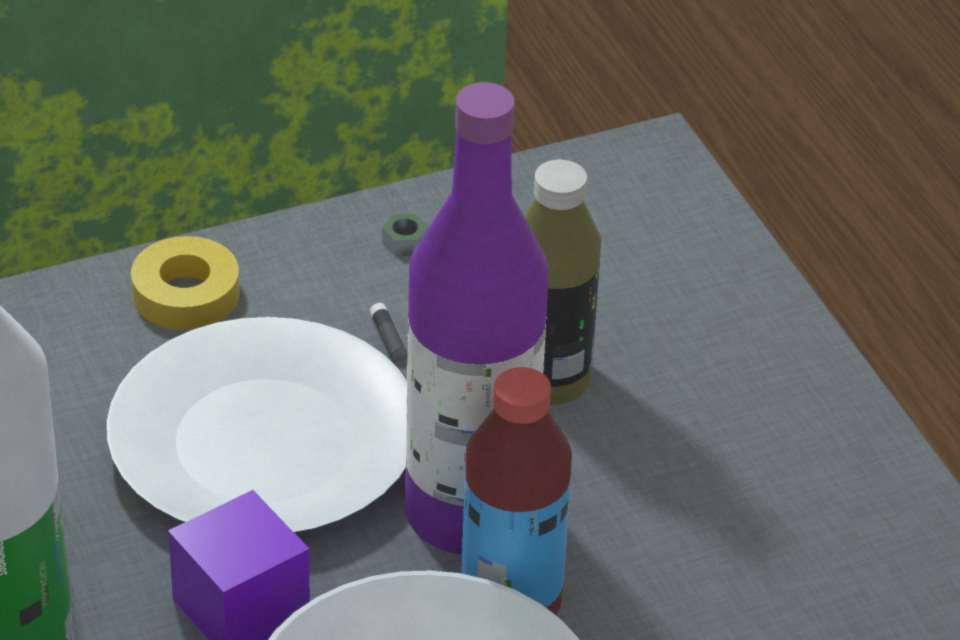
From where the picture was taken, the block at [238, 570] is about 1.59 m away.
From the viewpoint of this photo, the battery at [388, 332] is 1.81 m away.
The distance separating the bottle at [568, 275] and the block at [238, 570] is roughly 0.27 m.
The estimated depth of the surface at [329, 635] from the camera is 1.60 m.
